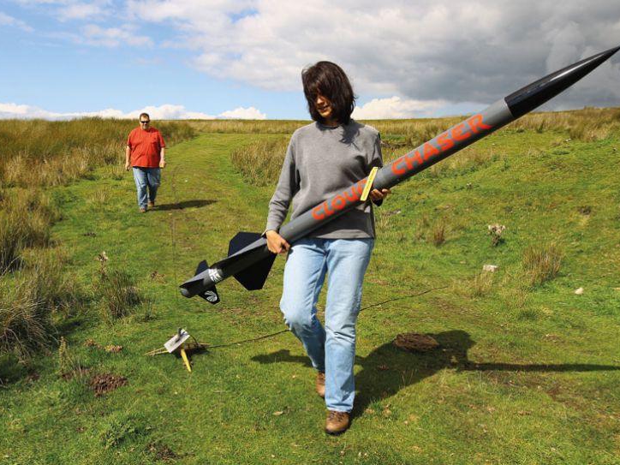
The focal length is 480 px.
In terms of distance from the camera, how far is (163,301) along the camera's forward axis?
238 inches

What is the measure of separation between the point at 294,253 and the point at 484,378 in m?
2.08

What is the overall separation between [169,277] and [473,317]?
419 centimetres

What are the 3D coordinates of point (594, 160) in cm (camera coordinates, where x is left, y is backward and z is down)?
(-607, -1022, -153)

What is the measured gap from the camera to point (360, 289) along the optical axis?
3384mm

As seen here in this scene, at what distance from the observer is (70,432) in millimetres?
3433

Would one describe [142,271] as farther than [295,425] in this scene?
Yes

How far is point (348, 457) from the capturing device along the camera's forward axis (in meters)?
3.20

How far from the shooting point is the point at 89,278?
22.2 feet

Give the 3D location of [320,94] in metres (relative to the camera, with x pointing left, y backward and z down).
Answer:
(-0.08, -3.39, -0.97)

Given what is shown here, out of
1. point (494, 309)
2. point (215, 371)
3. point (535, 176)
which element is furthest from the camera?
point (535, 176)

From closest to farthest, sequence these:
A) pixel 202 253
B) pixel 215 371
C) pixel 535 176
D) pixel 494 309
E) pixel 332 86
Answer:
1. pixel 332 86
2. pixel 215 371
3. pixel 494 309
4. pixel 202 253
5. pixel 535 176

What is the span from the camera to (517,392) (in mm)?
3993

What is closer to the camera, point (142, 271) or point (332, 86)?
point (332, 86)

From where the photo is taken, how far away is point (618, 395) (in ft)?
12.9

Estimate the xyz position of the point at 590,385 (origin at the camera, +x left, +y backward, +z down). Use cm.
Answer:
(-239, -409, 131)

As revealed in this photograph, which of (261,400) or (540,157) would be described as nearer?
(261,400)

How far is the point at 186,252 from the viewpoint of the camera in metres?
8.30

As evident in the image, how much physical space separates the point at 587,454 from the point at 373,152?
2495mm

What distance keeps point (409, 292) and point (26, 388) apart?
467 cm

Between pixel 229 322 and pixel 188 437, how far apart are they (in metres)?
2.19

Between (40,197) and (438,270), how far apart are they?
8.48 metres

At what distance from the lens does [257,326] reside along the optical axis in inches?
214
